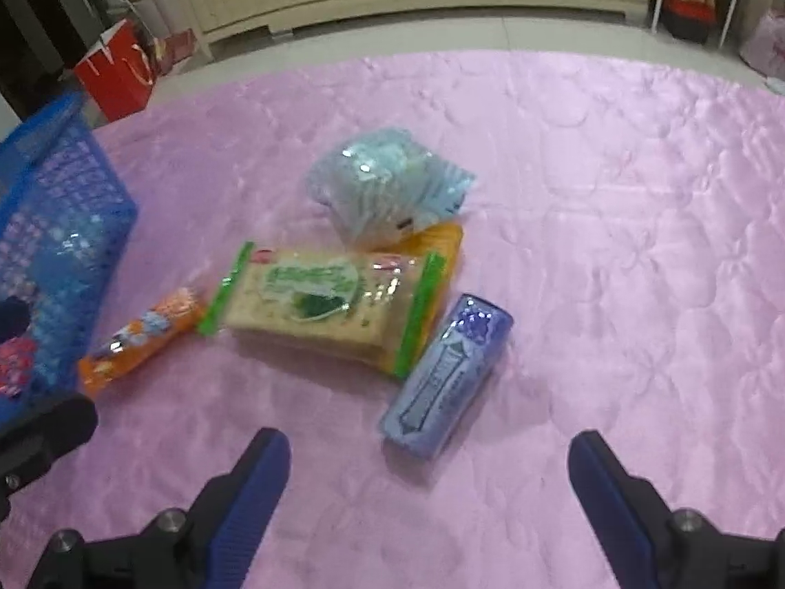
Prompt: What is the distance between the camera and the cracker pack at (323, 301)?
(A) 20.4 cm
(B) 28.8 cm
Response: A

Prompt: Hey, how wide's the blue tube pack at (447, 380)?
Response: 3.1 cm.

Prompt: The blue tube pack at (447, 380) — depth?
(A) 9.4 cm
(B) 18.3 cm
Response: B

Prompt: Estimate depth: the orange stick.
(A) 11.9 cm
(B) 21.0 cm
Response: B

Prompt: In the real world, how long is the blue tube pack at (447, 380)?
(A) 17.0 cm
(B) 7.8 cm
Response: B

